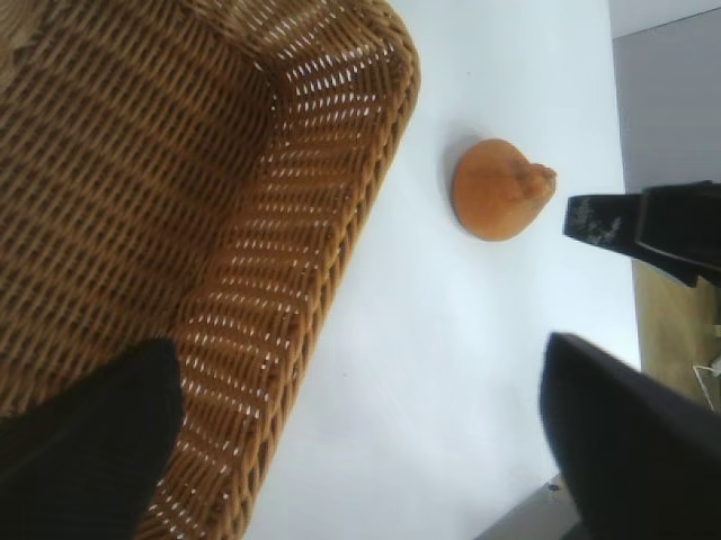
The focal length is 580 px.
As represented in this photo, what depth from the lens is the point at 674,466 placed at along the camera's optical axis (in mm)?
78

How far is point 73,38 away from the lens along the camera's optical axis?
265mm

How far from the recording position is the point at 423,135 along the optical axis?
0.450 m

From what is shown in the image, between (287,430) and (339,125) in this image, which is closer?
(339,125)

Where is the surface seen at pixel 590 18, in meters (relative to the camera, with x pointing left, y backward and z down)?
(-0.235, -0.617, -0.249)

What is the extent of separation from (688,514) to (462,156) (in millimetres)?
423

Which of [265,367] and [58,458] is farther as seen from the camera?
[265,367]

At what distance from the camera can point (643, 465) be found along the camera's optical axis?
0.086 metres

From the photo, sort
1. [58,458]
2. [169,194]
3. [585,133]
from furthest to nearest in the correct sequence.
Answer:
[585,133] → [169,194] → [58,458]

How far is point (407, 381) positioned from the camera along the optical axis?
1.446ft

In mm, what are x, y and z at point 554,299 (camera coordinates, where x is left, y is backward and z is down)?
(-184, -575, 44)

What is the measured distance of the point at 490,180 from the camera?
461 millimetres

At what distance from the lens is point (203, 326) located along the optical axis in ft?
0.943

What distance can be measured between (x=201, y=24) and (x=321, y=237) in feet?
0.445

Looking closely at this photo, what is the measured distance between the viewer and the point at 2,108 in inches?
9.77

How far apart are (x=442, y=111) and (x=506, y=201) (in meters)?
0.088

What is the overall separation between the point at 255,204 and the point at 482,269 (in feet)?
0.813

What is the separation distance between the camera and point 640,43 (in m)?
0.702

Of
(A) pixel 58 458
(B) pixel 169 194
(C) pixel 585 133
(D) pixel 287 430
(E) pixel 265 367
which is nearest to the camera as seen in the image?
(A) pixel 58 458

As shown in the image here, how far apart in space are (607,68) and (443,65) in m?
0.276

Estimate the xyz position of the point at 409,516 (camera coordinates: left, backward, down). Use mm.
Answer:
(-32, -443, 199)
